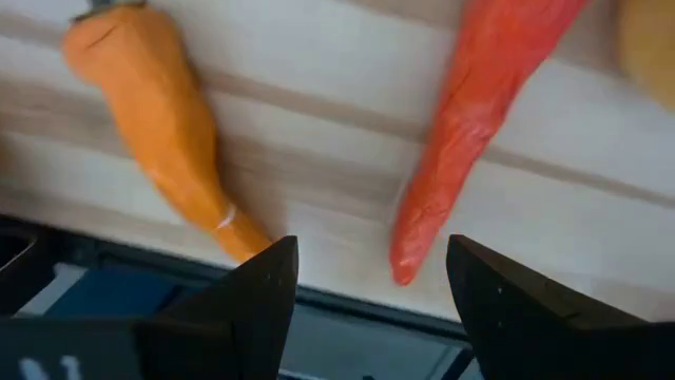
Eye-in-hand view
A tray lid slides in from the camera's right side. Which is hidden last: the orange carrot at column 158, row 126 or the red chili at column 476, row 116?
the orange carrot
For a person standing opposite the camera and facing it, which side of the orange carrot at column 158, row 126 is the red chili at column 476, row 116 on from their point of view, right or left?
left
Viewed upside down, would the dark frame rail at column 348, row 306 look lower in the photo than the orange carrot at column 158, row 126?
no
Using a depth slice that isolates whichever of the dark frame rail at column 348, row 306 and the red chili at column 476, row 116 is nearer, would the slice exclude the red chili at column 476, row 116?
no
